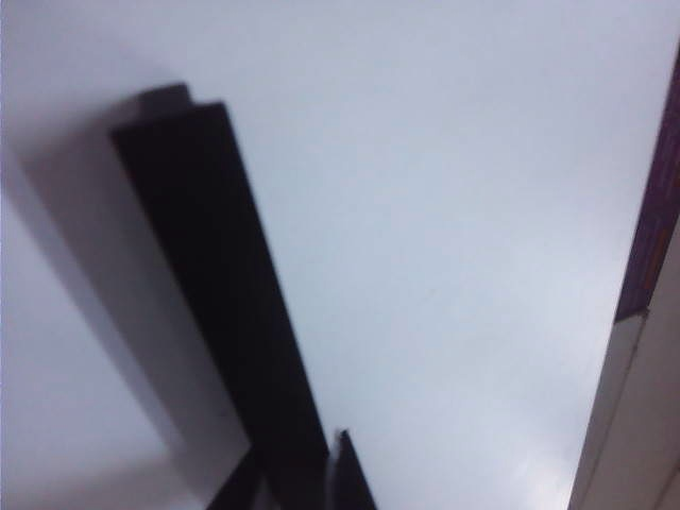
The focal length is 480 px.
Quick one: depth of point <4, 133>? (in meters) 0.074 m
